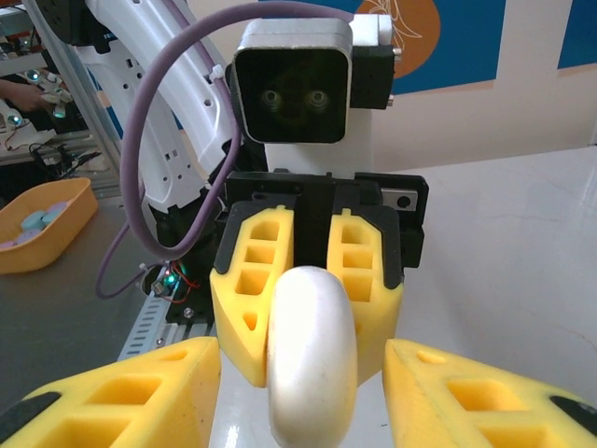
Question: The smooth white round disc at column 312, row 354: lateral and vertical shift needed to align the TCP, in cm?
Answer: Right by 0.2cm; up by 0.9cm.

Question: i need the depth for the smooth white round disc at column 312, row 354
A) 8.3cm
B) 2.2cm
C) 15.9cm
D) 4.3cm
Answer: A) 8.3cm

